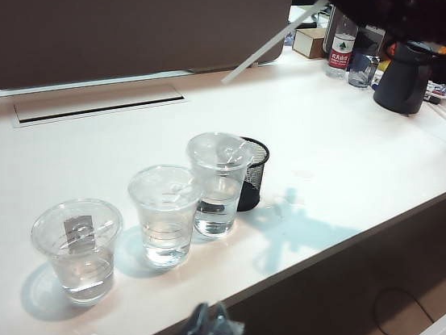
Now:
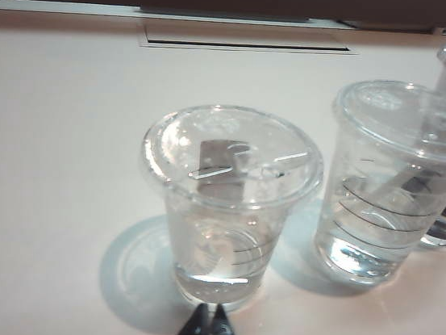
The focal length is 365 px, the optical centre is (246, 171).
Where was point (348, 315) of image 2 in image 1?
[161, 285]
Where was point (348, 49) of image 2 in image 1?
[183, 97]
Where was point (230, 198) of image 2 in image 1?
[80, 251]
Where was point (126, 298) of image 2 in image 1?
[39, 308]
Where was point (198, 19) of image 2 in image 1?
[59, 88]
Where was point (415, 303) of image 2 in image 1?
[197, 270]
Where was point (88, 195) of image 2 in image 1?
[2, 258]
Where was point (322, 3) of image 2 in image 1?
[159, 61]
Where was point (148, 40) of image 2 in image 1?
[20, 121]
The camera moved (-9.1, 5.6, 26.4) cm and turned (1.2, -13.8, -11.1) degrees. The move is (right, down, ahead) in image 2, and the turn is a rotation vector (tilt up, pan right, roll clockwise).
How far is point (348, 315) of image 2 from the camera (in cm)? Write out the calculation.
In image 1: (161, 285)
Lens distortion: small
Without the rotation = (161, 285) rotated by (-1.2, 13.8, 11.1) degrees = (229, 280)
Disparity in x = 229 - 348 = -119 px
Pixels from centre = 229 - 246 = -17 px
Depth = (focal length * move right - pixels from centre * move ahead) / disparity = (365 * (-9.1) - (-17) * 26.4) / (-119) = (-3321.5 - (-448.8)) / (-119) = -2872.7 / (-119) = 24.1 cm
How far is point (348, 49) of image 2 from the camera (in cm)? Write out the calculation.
In image 1: (183, 97)
Lens distortion: small
Without the rotation = (183, 97) rotated by (-1.2, 13.8, 11.1) degrees = (286, 103)
Disparity in x = 286 - 348 = -62 px
Pixels from centre = 286 - 246 = 40 px
Depth = (focal length * move right - pixels from centre * move ahead) / disparity = (365 * (-9.1) - 40 * 26.4) / (-62) = (-3321.5 - 1056) / (-62) = -4377.5 / (-62) = 70.6 cm
